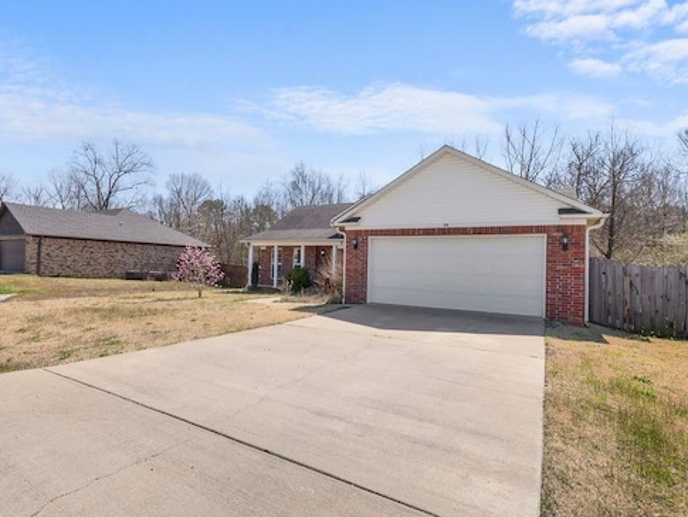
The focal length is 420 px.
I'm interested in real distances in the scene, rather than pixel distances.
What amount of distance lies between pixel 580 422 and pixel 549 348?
11.9 feet

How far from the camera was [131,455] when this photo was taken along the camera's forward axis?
335 cm

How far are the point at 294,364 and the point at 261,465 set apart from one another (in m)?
3.03

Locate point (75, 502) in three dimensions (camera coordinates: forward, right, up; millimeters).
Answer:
(2671, -1792, -1625)

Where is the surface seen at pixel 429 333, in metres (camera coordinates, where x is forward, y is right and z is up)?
(8.96, 1.74, -1.55)

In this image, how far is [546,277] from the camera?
36.4ft

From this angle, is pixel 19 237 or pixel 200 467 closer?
pixel 200 467

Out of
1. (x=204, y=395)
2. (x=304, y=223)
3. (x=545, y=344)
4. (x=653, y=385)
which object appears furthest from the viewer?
(x=304, y=223)

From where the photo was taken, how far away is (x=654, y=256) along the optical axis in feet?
73.9

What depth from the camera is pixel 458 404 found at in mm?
4855

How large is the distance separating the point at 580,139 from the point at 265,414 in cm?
2799

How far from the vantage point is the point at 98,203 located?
44184mm

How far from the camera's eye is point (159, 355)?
6.69 m

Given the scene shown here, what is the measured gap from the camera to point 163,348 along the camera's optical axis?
7.18 m

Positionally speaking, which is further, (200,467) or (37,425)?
(37,425)

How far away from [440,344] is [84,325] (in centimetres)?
809

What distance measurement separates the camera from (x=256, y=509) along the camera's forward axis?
271cm

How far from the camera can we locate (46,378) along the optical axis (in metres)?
5.40

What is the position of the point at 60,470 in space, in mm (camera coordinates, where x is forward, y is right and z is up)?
(3041, -2166, -1618)

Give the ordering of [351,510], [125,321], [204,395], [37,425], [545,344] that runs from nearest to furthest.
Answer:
[351,510] < [37,425] < [204,395] < [545,344] < [125,321]

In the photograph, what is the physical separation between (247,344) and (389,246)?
21.9ft

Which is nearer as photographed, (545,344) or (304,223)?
(545,344)

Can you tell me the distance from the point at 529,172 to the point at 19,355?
92.8 ft
